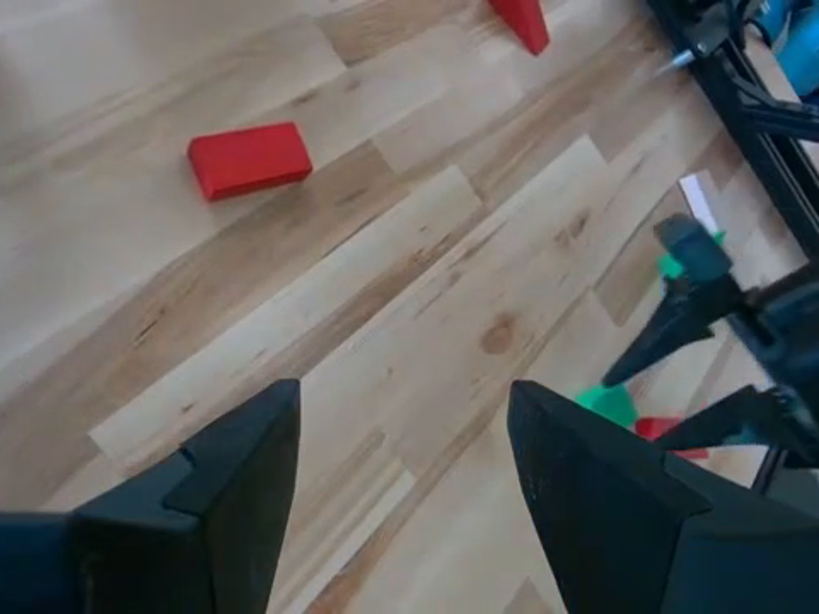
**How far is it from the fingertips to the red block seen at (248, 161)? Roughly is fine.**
Close to 22 centimeters.

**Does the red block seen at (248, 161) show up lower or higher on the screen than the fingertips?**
In the 2D image, the red block seen at (248, 161) appears higher than the fingertips.

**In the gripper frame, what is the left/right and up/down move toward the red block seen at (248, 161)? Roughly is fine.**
Go 7 centimeters to the left and 3 centimeters up.

